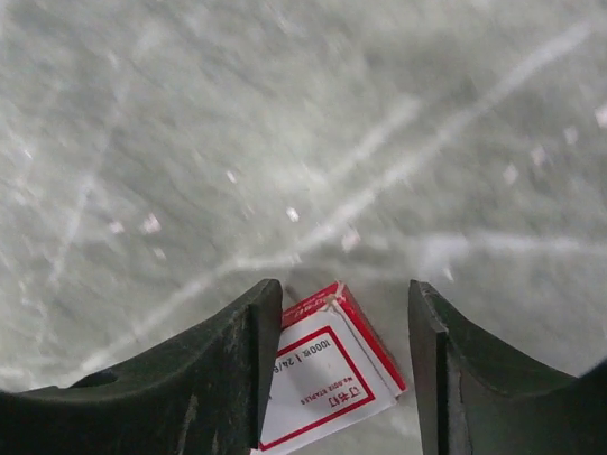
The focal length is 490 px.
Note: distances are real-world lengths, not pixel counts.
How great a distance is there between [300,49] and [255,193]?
46 mm

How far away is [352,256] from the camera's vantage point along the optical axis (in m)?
0.15

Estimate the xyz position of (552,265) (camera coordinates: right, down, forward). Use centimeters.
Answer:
(7.5, 1.1, 13.8)

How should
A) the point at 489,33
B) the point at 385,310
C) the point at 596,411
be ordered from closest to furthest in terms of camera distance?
1. the point at 596,411
2. the point at 489,33
3. the point at 385,310

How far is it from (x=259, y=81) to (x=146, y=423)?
11.3 cm

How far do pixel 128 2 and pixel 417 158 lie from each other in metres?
0.10

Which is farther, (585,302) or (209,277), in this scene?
(209,277)

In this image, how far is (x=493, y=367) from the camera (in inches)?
2.97

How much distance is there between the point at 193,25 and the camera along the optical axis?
0.15 meters

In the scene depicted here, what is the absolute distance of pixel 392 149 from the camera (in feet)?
0.47

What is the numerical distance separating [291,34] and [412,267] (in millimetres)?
79

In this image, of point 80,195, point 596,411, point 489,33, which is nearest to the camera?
point 596,411

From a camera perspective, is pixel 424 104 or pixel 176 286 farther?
pixel 176 286

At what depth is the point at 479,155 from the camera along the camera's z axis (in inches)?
5.42

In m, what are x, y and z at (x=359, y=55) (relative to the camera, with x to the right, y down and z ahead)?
(0.017, -0.050, 0.142)

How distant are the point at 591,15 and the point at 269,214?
0.11 metres

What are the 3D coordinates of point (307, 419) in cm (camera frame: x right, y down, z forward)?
(0.2, 6.2, 15.8)

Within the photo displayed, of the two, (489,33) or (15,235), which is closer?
(489,33)

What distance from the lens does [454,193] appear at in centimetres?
14.2

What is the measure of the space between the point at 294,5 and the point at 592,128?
9.3cm

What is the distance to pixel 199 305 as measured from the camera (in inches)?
6.76

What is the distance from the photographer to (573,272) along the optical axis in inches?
5.38

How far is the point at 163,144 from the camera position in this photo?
0.535 ft
